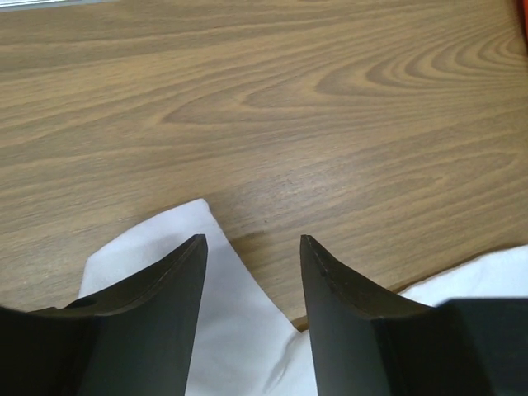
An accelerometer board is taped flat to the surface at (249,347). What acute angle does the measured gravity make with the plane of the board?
Around 86 deg.
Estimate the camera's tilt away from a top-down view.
Around 13 deg.
